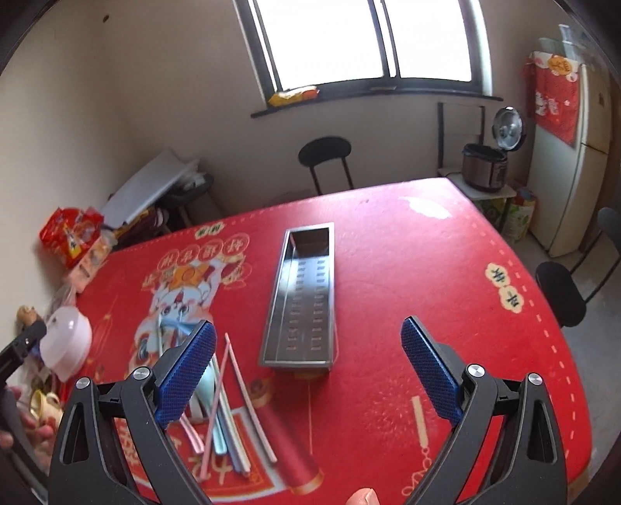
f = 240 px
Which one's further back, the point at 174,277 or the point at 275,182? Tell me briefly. That's the point at 275,182.
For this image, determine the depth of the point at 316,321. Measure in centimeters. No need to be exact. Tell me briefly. I'd estimate 37 cm.
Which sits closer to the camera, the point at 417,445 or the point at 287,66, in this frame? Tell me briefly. That's the point at 417,445.
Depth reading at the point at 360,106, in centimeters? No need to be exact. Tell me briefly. About 106 cm from the camera.
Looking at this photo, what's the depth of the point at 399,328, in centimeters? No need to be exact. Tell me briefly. Roughly 32 cm.
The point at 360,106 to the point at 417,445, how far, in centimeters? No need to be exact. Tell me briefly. About 134 cm apart.
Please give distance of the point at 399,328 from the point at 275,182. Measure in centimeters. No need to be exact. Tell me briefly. 120 cm or so.
